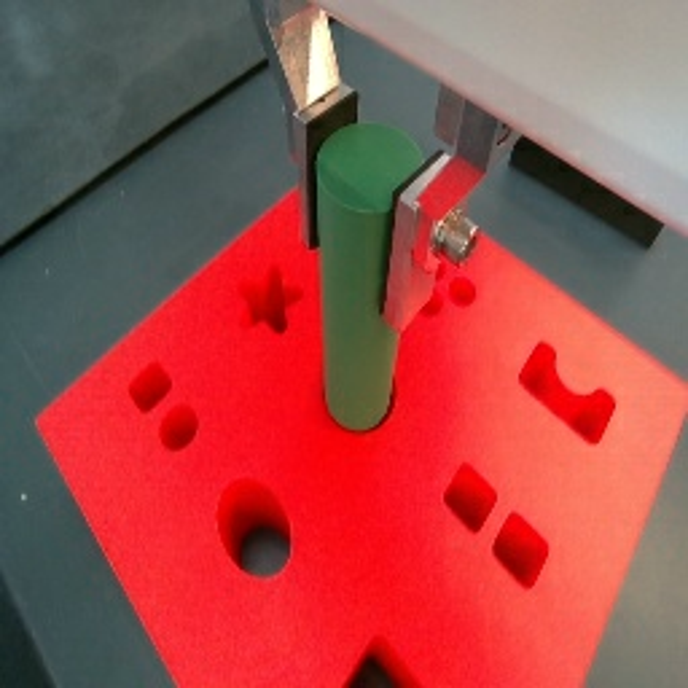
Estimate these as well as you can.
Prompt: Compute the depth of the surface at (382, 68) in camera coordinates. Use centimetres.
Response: Around 43.1 cm.

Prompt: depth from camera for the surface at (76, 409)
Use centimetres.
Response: It's 20.4 cm away.

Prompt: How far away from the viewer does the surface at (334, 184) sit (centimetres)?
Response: Its depth is about 12.2 cm.

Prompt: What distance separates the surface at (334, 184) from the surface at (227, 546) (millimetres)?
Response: Around 127 mm, point to point.

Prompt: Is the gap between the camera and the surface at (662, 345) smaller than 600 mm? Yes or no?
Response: yes

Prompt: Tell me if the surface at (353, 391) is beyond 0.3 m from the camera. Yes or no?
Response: no

